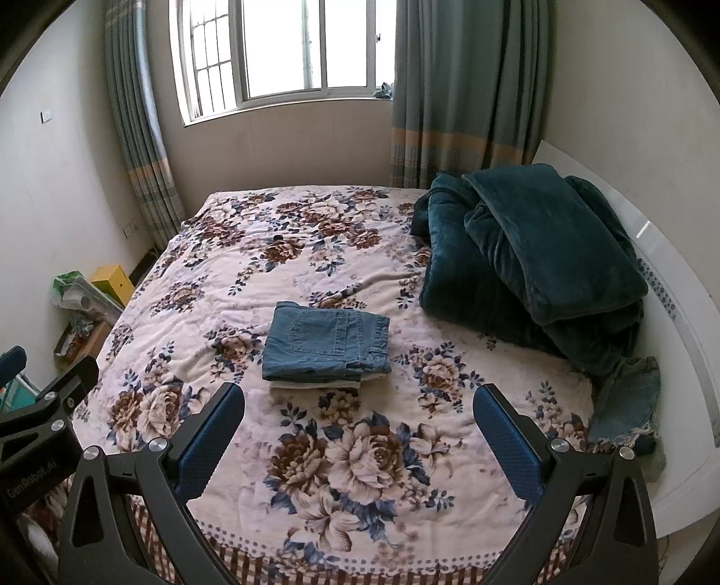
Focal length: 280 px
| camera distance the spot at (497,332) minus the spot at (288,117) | -549 millimeters |
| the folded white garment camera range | 695 millimeters |
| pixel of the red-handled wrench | not in this picture |
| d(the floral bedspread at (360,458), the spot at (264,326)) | 493 millimeters |
